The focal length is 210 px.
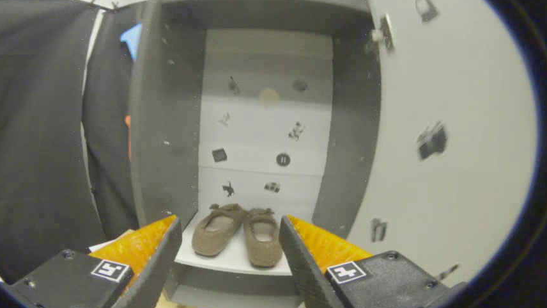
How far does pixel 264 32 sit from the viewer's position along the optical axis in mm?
463

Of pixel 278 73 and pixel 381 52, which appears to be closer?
pixel 381 52

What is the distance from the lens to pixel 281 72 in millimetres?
493

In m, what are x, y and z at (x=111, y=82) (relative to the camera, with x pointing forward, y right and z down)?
(0.636, -0.690, -0.355)

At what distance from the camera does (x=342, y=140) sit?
444 millimetres

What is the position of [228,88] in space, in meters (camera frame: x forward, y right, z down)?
(0.495, -0.111, -0.192)

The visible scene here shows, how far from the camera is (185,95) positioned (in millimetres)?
390

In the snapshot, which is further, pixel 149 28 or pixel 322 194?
pixel 322 194

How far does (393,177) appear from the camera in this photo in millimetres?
233

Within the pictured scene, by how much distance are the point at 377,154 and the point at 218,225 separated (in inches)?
13.74

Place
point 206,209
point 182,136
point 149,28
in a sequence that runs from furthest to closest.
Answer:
1. point 206,209
2. point 182,136
3. point 149,28

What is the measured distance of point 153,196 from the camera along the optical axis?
302 millimetres

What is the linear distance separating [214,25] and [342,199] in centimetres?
56.5

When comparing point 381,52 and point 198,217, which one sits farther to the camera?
point 198,217

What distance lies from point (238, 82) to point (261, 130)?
153mm

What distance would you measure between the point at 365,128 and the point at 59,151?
3.457ft

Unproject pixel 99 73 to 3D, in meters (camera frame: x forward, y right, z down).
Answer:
(0.612, -0.772, -0.415)

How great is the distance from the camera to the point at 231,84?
49.3 centimetres

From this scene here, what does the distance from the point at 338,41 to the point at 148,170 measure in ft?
1.775

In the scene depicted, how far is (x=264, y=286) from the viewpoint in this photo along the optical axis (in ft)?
1.549

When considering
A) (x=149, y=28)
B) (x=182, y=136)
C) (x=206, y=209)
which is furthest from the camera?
(x=206, y=209)

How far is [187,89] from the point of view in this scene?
0.394 metres

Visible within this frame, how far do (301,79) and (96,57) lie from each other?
94.2cm
